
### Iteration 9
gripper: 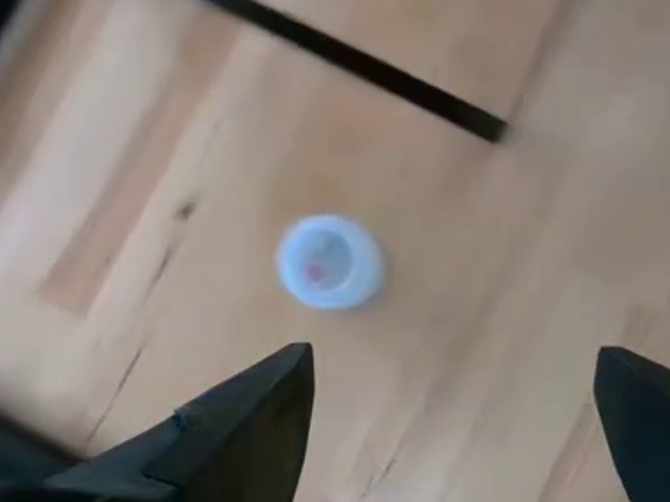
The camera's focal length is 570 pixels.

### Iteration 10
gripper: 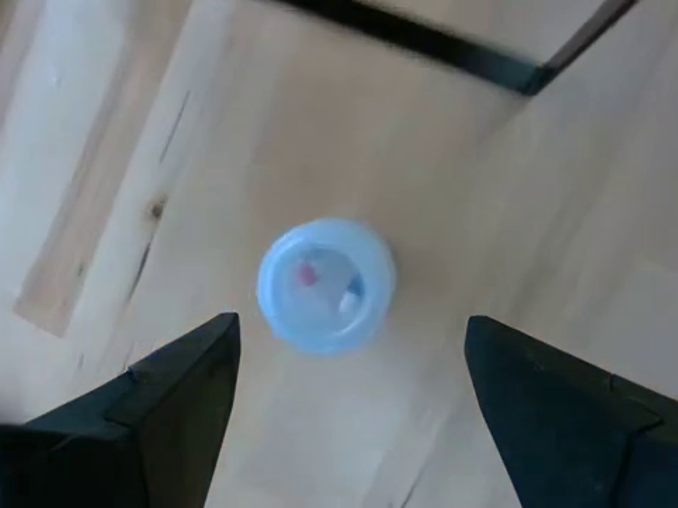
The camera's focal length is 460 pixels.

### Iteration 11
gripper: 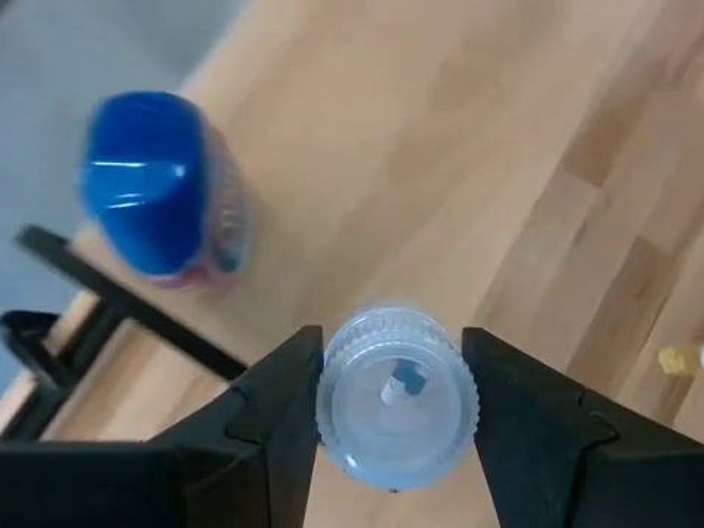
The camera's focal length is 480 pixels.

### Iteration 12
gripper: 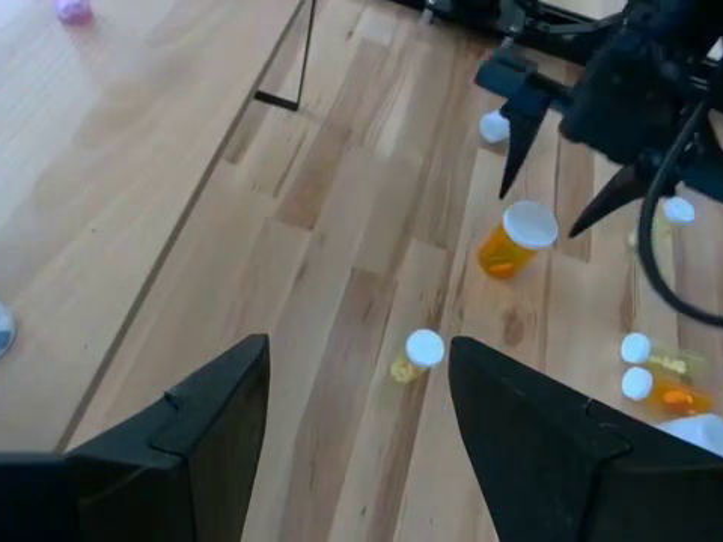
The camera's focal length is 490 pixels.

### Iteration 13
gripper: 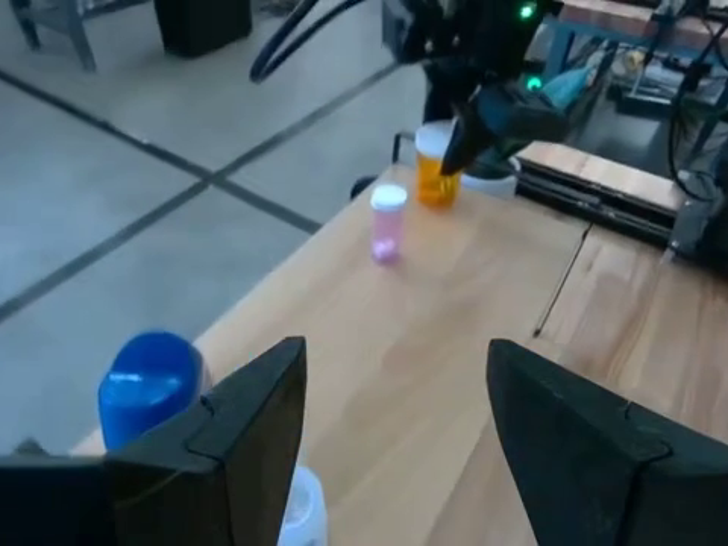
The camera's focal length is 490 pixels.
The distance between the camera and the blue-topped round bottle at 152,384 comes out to twenty-one centimetres.
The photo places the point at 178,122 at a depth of two hundred fifty-four centimetres.
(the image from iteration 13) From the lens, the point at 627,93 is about two hundred forty-four centimetres away.
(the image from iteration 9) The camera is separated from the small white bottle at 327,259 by twenty-six centimetres.
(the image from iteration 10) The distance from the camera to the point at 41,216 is eighteen centimetres.
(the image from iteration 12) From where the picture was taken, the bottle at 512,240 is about forty-two centimetres away.
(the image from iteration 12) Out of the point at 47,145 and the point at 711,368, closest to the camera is the point at 47,145.
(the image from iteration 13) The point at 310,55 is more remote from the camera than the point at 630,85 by seventy-seven centimetres.
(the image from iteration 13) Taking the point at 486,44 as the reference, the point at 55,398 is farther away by one hundred centimetres.
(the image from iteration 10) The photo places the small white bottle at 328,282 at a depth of sixteen centimetres.
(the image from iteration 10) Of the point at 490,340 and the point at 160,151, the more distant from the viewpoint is the point at 160,151.
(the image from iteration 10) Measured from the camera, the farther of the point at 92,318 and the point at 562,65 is the point at 92,318.
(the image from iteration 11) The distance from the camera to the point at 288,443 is seven centimetres.
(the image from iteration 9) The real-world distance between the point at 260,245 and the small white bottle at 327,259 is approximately three centimetres.
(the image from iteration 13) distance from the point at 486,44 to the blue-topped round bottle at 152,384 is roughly thirty-three centimetres
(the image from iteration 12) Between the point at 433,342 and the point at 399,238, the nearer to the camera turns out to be the point at 433,342.
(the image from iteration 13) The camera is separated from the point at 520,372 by nine centimetres.
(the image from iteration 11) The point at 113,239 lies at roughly sixteen centimetres from the camera.
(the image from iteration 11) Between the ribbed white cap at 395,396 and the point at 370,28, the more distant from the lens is the point at 370,28.
